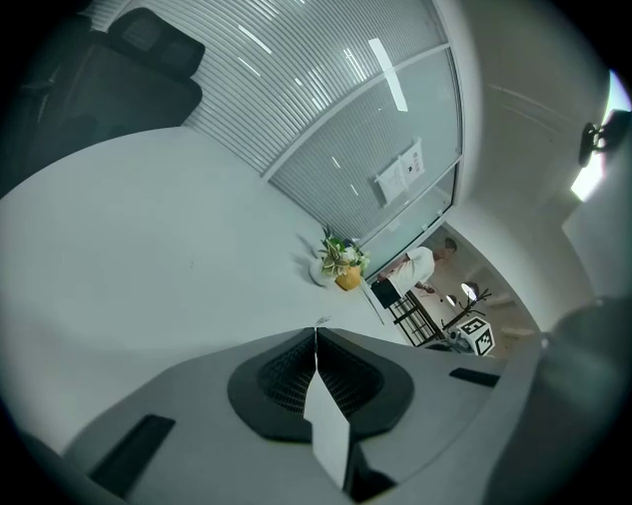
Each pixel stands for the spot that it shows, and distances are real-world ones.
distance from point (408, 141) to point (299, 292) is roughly 1232 mm
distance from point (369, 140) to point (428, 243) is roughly 2524 mm
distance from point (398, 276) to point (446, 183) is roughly 1332 mm
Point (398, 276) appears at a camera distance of 1601 mm.
